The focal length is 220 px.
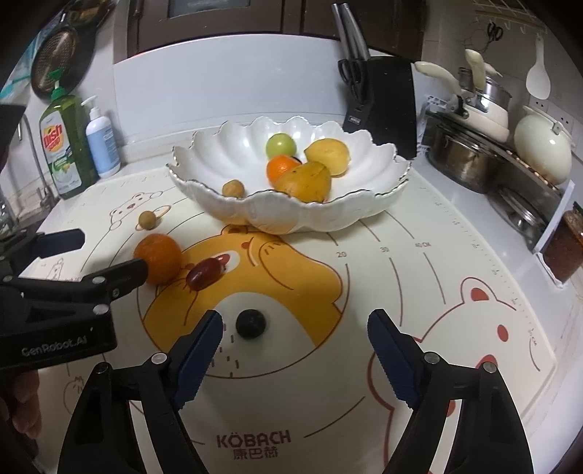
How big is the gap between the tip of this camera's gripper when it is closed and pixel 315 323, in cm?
3.9

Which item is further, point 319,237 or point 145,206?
point 145,206

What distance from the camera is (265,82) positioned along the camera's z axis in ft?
1.205

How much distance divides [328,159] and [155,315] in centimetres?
26.7

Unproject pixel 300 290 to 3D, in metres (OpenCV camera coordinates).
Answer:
(0.005, 0.032, 0.182)

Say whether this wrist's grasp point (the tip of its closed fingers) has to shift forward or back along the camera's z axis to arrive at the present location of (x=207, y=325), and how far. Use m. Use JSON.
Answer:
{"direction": "back", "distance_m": 0.036}

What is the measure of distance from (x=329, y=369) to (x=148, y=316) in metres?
0.146

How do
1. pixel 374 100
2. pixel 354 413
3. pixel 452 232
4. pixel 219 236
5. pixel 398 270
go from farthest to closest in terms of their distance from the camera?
1. pixel 374 100
2. pixel 452 232
3. pixel 219 236
4. pixel 398 270
5. pixel 354 413

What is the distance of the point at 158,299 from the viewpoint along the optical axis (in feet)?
0.534

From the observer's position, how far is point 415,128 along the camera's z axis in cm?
38.2

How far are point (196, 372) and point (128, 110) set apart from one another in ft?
1.749

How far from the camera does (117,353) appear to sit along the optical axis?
4.78 inches

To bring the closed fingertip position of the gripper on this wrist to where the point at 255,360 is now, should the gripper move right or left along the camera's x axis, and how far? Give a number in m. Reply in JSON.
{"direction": "left", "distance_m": 0.027}

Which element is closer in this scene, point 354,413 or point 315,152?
point 354,413

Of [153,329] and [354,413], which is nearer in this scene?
[354,413]

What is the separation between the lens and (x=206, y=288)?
17.6 centimetres

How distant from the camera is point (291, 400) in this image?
0.119 m

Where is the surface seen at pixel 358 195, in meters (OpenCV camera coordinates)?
(0.045, -0.039, 0.151)

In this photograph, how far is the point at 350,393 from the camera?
123 mm

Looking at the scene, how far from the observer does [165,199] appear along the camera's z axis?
27.1 cm

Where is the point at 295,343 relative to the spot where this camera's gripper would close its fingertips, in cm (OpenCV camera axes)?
(0.0, 2.8, 1.9)

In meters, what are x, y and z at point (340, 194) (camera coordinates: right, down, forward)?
(0.059, -0.072, 0.279)

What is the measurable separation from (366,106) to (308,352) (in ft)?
1.384

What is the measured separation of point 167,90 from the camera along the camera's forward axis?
0.320 m

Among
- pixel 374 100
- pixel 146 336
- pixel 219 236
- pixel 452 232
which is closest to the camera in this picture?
pixel 146 336

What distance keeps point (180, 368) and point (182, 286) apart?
0.123 metres

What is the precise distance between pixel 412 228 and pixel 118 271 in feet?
0.963
